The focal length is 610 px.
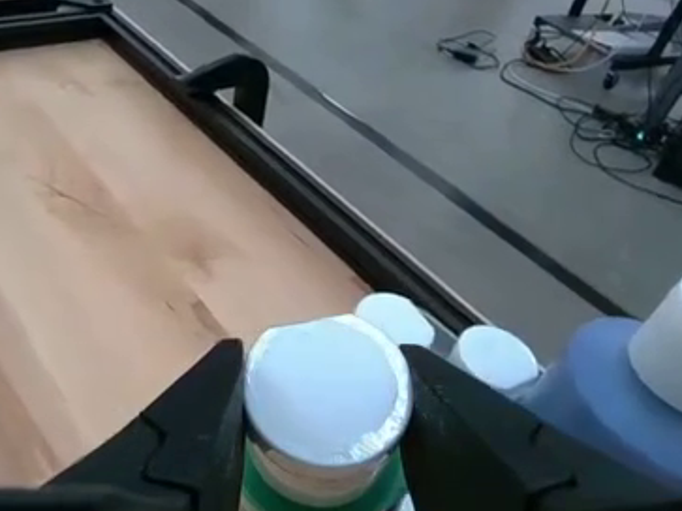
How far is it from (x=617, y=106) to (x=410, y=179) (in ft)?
4.825

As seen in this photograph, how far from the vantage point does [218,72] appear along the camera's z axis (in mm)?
460

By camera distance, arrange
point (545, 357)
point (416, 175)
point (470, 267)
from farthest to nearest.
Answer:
point (416, 175) → point (470, 267) → point (545, 357)

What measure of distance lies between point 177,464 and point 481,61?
11.013ft

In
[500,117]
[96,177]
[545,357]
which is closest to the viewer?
[96,177]

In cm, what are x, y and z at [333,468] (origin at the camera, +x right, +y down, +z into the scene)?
(-0.1, 3.1, 8.8)

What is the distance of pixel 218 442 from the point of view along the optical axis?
7.2 centimetres

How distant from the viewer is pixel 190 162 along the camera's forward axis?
1.383 feet

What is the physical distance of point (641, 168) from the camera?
2688 mm

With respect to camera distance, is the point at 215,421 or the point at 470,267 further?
the point at 470,267

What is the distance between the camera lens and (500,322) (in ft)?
5.685

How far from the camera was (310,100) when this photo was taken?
8.028ft

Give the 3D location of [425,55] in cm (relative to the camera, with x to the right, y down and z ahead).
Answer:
(40.1, -97.5, 307.5)

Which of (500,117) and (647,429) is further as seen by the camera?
(500,117)

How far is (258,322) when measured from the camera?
1.069 feet

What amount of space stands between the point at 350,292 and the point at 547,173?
2263 millimetres

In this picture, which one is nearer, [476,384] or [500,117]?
[476,384]

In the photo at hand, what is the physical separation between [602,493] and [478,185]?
227.3cm

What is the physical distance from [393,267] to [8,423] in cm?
21.6

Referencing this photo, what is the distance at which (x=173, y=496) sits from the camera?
5.6cm

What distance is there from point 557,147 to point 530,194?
0.462 metres

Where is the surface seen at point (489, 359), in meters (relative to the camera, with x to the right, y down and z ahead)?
(0.046, 0.033, 0.199)

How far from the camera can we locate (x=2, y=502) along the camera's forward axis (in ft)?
0.107
